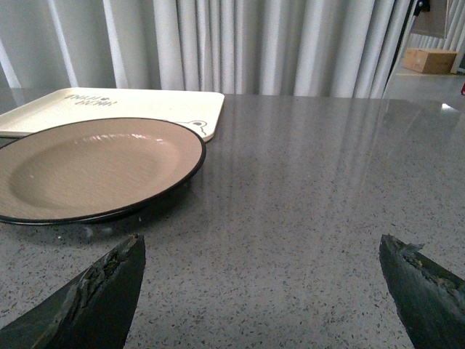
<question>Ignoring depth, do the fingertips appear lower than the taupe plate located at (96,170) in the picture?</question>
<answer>Yes.</answer>
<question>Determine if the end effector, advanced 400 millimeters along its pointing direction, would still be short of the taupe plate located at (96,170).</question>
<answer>No.</answer>
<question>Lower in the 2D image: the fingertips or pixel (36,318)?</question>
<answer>Pixel (36,318) is lower in the 2D image.</answer>
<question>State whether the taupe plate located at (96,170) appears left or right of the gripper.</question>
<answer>That's left.</answer>
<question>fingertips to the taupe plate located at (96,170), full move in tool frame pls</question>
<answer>The gripper should go 168 millimeters to the left, 91 millimeters down and 219 millimeters forward.</answer>
